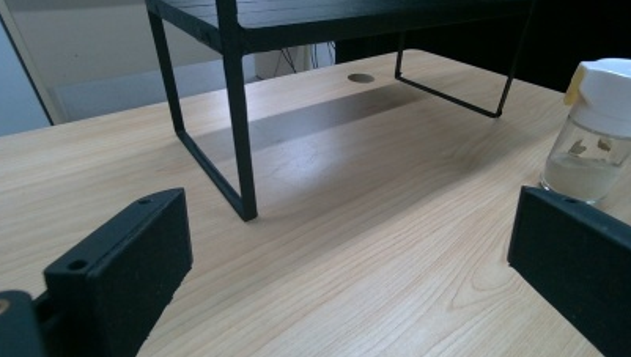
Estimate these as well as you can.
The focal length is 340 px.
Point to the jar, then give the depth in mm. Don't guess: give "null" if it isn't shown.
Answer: <600, 132>, 311 mm
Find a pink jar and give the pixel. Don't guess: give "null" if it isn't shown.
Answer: null
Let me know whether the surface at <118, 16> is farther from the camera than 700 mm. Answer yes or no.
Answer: Yes.
